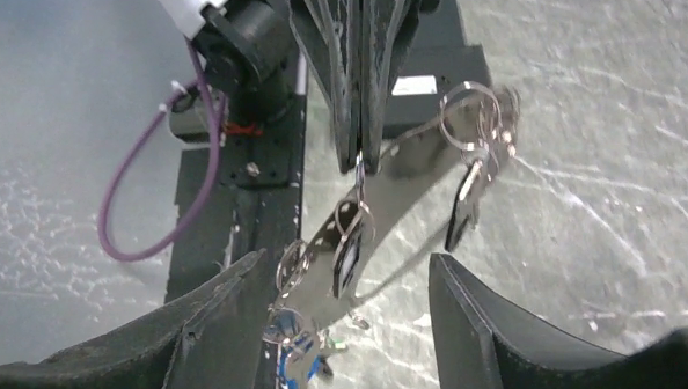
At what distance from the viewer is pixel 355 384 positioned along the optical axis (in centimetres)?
41.1

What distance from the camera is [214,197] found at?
0.505 meters

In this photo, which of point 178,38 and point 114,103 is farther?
point 178,38

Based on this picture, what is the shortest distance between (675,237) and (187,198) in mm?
467

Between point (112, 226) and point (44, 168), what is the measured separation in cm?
11.6

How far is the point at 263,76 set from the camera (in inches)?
17.45

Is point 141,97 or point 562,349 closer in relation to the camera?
point 562,349

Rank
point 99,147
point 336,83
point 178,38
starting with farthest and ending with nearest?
1. point 178,38
2. point 99,147
3. point 336,83

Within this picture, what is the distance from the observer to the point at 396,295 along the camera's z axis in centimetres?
44.4

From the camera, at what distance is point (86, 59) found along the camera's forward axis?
614 millimetres

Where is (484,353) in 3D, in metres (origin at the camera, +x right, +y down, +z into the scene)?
(0.021, 0.024, 0.074)

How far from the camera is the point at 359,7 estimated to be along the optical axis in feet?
0.487

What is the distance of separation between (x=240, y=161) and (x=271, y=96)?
0.239 feet

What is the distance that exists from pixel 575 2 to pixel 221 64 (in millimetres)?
433

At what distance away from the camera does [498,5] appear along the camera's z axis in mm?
604

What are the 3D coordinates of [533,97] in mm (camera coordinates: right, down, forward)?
(205, -104, 534)

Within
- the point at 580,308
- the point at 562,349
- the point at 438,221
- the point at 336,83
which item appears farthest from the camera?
the point at 438,221

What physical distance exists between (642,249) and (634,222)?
1.06 inches

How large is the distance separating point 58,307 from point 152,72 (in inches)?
10.97

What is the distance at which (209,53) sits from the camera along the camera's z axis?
1.442 ft

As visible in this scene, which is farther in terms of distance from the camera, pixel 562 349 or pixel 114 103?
pixel 114 103

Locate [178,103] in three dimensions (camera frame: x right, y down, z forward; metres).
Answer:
(-0.179, -0.099, 0.559)

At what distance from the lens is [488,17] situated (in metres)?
0.595
